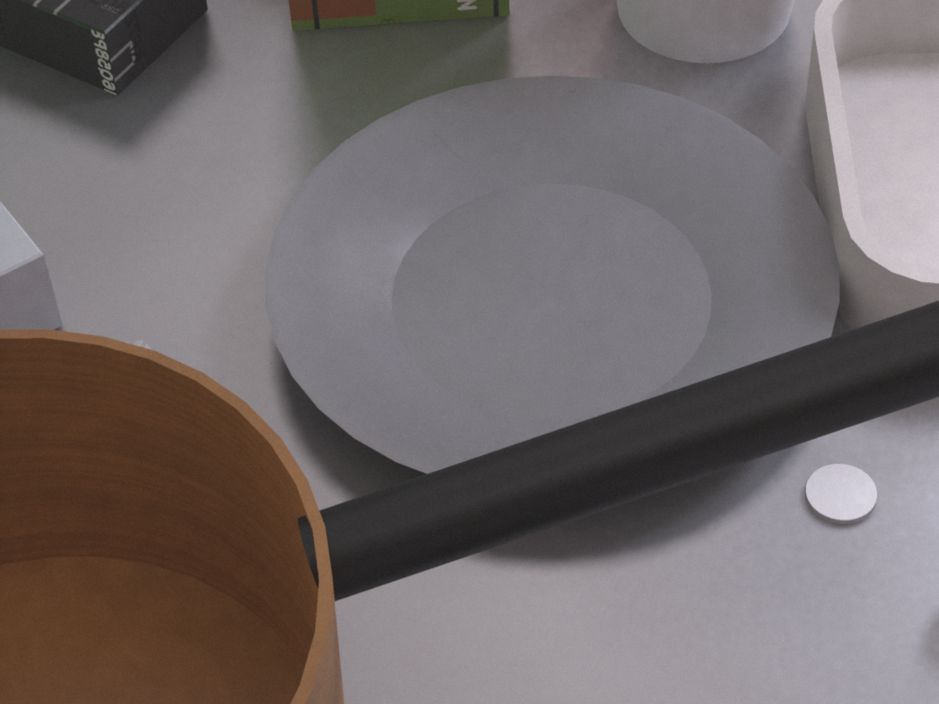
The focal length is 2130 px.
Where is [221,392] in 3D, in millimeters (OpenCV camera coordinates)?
(-61, 10, 525)

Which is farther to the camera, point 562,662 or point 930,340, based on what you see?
point 562,662

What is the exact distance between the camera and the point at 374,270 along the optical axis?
0.672m

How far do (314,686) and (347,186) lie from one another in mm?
252

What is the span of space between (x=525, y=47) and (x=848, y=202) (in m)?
0.154

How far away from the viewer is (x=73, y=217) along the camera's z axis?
70.2 cm

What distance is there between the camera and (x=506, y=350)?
0.652 metres

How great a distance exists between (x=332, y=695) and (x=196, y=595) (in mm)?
111

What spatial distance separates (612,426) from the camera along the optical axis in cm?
49.7

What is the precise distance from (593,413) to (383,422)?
0.063m

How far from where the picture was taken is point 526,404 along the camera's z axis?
25.09 inches

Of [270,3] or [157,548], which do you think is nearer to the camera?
[157,548]

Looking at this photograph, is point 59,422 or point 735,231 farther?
point 735,231

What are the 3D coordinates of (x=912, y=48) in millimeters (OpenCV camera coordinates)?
(153, -105, 735)

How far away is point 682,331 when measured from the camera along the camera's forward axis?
65.5 cm

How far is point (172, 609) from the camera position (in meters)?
0.593

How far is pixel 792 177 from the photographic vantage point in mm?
678

